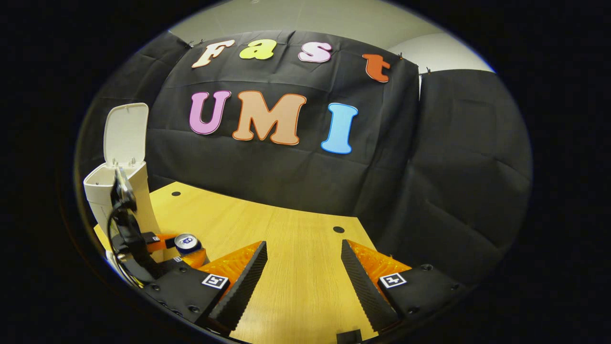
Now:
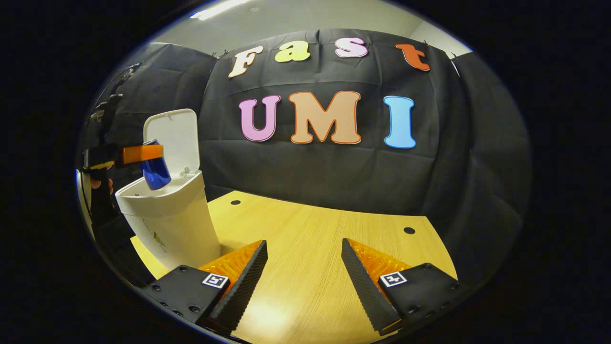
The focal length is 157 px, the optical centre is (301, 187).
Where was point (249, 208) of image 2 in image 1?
[189, 200]
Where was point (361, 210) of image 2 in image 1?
[293, 207]
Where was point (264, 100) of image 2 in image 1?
[215, 94]
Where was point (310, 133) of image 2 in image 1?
[251, 130]
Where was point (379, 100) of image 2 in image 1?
[324, 106]
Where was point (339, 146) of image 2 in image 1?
[277, 146]
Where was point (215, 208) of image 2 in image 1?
[156, 199]
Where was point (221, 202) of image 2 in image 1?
[162, 193]
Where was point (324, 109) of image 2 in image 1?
[269, 109]
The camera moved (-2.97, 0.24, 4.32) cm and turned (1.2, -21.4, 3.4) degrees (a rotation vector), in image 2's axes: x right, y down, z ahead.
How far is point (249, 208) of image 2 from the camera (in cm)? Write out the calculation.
Same point in image 1: (189, 200)
Lens distortion: too large to triangulate
Estimated depth ≈ 70.9 cm
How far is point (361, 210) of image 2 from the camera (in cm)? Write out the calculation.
Same point in image 1: (293, 207)
Lens distortion: small
Corrected for the turn = (293, 207) rotated by (-1.2, 21.4, -3.4) degrees = (355, 210)
Shift in x = 355 - 361 = -6 px, too small to triangulate
Estimated depth ≈ 72.3 cm
